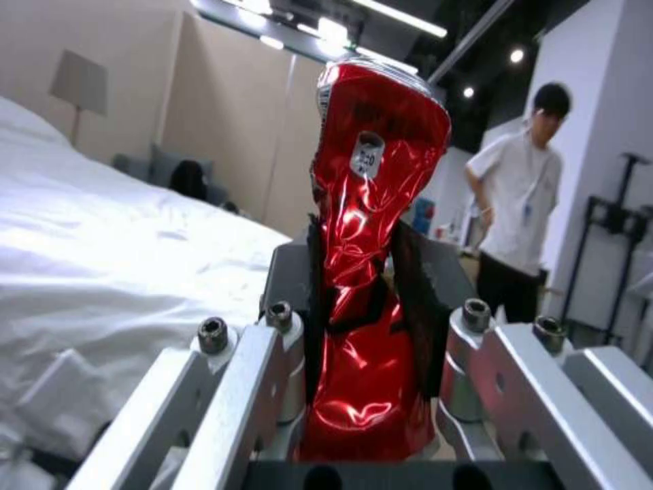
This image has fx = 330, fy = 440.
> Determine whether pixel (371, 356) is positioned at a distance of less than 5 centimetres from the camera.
no
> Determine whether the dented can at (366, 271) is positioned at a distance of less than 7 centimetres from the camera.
no
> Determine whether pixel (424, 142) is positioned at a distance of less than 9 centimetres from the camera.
no
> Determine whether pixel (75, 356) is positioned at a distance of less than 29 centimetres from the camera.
no
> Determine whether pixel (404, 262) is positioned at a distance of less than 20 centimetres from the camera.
yes
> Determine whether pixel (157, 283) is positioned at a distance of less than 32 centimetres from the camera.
no
